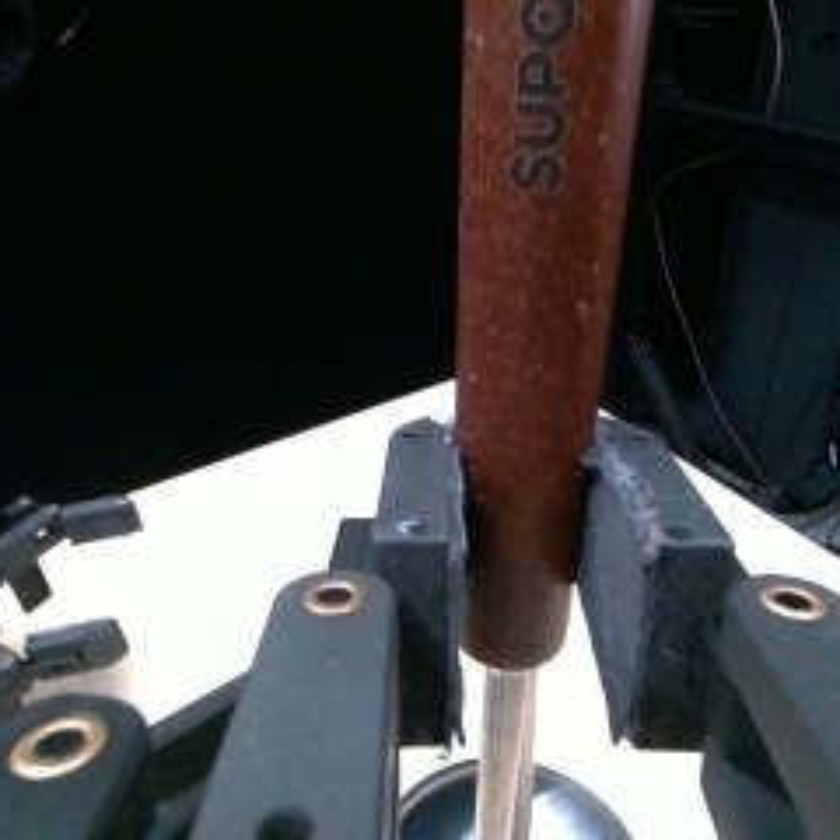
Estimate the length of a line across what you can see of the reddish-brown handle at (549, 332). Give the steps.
Physical size: about 1.6 cm
Opposite edges: (460, 327), (607, 336)
Size in the image = sqrt((607 - 460)^2 + (336 - 327)^2) = 147 px
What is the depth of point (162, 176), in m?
1.057
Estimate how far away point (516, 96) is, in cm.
7.1
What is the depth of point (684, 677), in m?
0.075
